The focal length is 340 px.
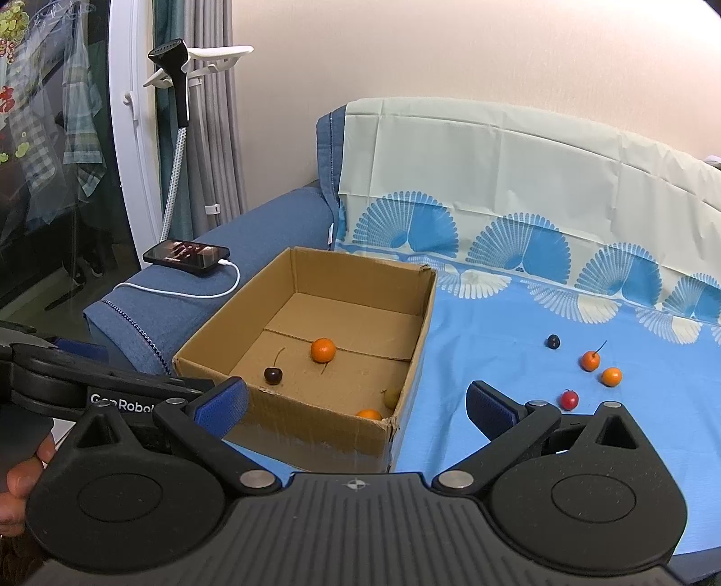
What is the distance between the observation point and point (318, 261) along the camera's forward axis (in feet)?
2.044

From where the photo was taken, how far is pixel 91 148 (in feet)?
3.177

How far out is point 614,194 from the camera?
607mm

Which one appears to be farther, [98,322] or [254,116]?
[254,116]

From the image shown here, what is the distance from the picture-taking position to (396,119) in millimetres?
740

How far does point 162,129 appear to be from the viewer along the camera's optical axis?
819 mm

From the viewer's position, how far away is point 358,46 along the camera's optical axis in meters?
0.788

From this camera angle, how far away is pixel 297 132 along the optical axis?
1.005 meters

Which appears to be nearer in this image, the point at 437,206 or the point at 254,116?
the point at 437,206

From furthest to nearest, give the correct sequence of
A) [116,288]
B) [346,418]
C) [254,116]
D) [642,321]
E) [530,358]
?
[254,116]
[642,321]
[530,358]
[116,288]
[346,418]

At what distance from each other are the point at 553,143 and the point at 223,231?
0.762m

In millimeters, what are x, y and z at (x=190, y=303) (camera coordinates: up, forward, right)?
(-2, 443, -239)

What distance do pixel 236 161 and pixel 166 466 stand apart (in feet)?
4.071

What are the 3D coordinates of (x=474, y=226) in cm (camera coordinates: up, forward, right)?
(18.1, 76.0, 27.8)

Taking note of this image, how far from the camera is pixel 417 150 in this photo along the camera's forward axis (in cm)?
74.8

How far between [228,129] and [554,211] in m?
1.048

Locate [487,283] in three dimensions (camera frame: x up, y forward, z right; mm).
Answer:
(44, 736, 298)

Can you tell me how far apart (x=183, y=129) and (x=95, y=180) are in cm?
76.9

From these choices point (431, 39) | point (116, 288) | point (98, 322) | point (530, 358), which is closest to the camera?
point (98, 322)

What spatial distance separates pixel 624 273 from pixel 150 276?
101.8 centimetres

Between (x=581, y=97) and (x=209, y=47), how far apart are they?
44.69 inches

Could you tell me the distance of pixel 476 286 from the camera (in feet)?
2.400
